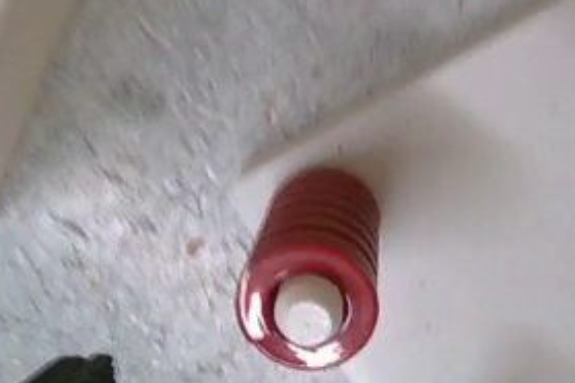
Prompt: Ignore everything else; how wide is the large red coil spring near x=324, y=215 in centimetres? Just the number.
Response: 2.8

